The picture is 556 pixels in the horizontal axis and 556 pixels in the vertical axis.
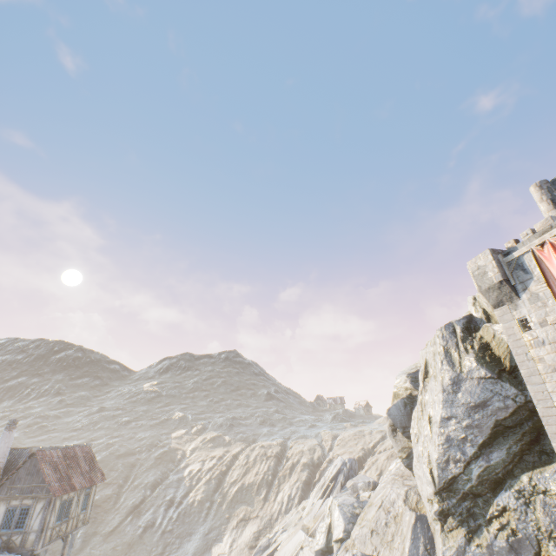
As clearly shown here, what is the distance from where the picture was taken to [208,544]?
36.5 metres

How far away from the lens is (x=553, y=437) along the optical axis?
1187 centimetres

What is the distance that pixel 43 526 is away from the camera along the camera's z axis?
64.2 feet

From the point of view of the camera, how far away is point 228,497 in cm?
4431

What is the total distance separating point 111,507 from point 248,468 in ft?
71.2

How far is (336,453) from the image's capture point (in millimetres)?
52125

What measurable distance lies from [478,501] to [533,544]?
2478mm

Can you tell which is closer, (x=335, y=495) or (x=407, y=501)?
(x=407, y=501)

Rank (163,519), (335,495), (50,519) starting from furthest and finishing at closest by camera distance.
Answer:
(163,519)
(335,495)
(50,519)

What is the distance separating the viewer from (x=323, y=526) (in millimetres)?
26938

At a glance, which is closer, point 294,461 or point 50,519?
point 50,519

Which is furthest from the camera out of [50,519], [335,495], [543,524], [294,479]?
[294,479]

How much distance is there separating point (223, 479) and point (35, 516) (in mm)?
36275

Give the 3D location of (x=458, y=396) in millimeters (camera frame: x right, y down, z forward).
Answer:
(10942, 7198, 16875)

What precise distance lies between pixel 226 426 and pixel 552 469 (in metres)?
71.6

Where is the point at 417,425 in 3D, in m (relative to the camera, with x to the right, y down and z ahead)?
(10.62, 11.21, 21.17)

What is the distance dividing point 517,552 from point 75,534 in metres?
30.8

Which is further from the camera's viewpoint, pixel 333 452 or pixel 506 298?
pixel 333 452

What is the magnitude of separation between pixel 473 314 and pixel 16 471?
118 ft

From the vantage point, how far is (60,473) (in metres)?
22.0

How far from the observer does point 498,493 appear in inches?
568

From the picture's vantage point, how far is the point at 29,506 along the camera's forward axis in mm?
20031

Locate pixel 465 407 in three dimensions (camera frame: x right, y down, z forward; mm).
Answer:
(11049, 7665, 16406)
